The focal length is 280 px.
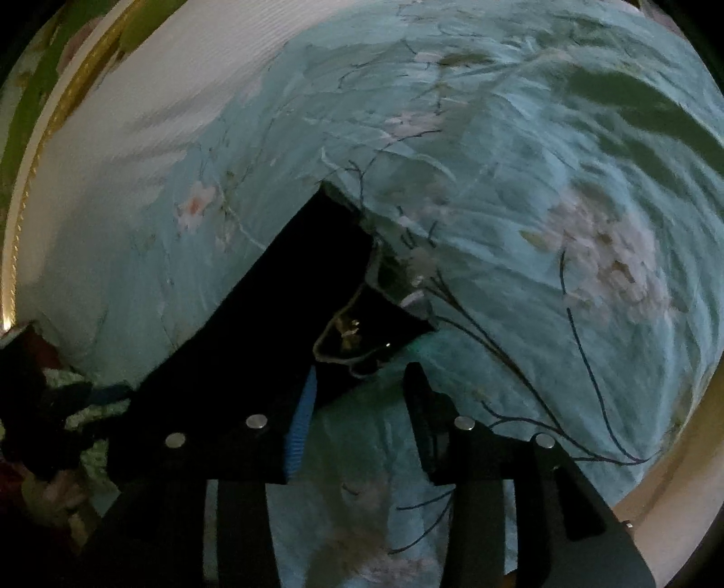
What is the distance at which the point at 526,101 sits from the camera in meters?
0.120

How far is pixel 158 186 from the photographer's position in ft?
1.462

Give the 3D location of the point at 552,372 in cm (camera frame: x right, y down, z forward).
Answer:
(7.8, 3.0, 9.2)

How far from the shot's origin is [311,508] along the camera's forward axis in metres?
0.138

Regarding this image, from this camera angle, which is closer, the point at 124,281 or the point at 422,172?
the point at 422,172

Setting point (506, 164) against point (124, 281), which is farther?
point (124, 281)

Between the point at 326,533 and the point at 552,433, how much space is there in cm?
13.9

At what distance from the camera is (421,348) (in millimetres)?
129

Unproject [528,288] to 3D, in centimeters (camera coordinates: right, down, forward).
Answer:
(7.3, -0.5, 10.7)

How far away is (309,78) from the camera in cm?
31.7

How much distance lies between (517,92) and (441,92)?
7.3 centimetres

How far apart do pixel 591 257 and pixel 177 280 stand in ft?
1.537

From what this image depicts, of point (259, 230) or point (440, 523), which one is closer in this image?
point (440, 523)

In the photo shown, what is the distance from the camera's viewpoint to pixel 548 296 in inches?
3.95

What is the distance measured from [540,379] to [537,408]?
0.040ft

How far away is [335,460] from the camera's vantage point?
14.0 cm

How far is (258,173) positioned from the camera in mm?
302
